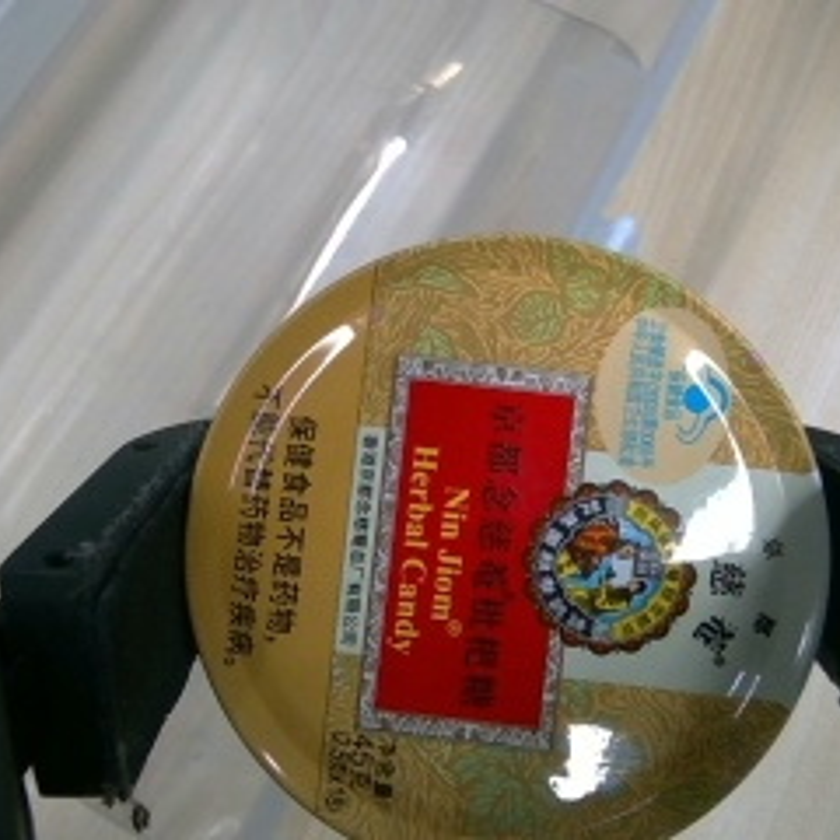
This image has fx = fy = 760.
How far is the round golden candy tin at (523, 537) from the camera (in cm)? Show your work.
Physical size ≈ 6.7 cm
Edge pixels: (190, 537), (824, 537)
Apparent size = 824 - 190 = 634 px
Depth = focal length * physical size / apparent size = 760 * 6.7 / 634 = 8.0 cm
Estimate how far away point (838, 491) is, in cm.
8.6
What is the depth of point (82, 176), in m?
0.264
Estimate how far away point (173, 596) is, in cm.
8.1
